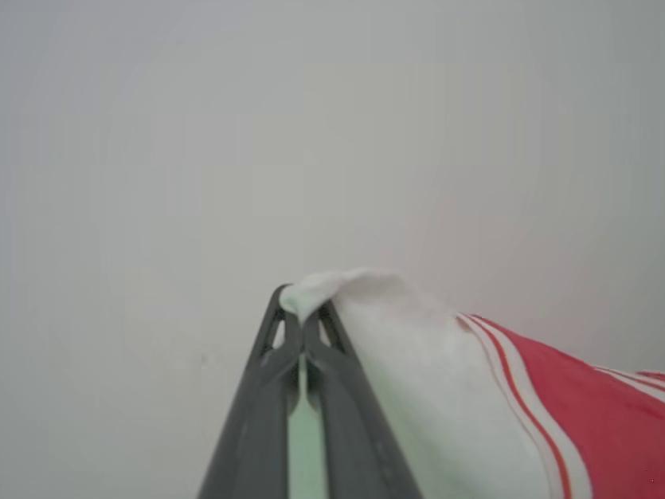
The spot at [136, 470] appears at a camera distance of 30.5 cm.
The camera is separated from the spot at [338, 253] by 31.5 cm.
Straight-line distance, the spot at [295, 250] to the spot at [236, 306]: 6.5 cm.
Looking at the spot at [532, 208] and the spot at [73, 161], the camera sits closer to the spot at [73, 161].
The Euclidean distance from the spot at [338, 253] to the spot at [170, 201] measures 13.8 cm.
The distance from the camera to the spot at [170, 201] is 29.7 cm.
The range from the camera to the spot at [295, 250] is 30.9 cm.
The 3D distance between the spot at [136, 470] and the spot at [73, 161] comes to 25.9 cm.
